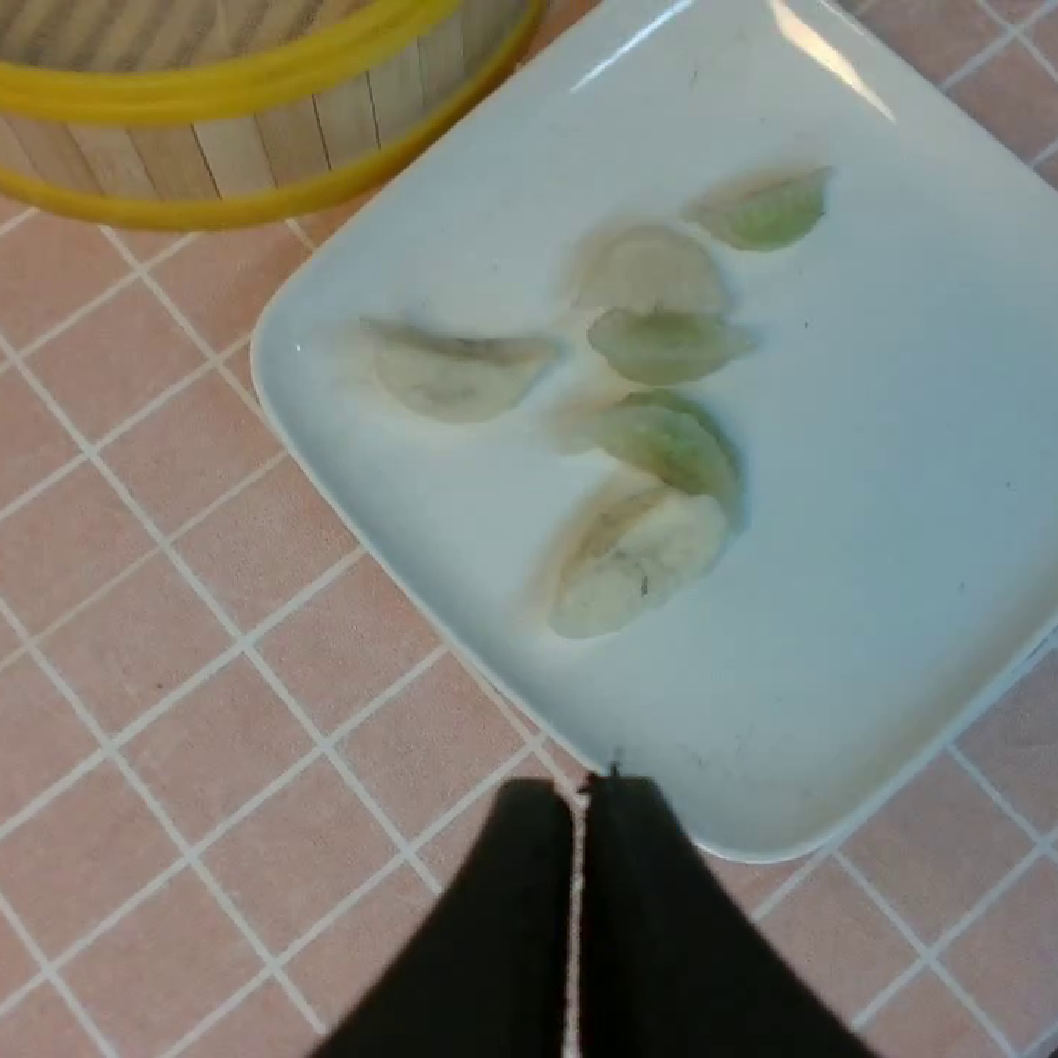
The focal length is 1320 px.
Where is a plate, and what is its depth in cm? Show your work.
Location: (967, 401)
Opposite edges: (435, 148), (1026, 653)
Size in pixels = √((1026 - 435)² + (653 - 148)²) = 777 px
True size ≈ 23.8 cm
Depth = focal length · true size / size in pixels = 1320 · 23.8 / 777 = 40.4 cm
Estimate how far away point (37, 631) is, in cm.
39.0
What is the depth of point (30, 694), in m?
0.385
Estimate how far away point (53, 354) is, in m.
0.416
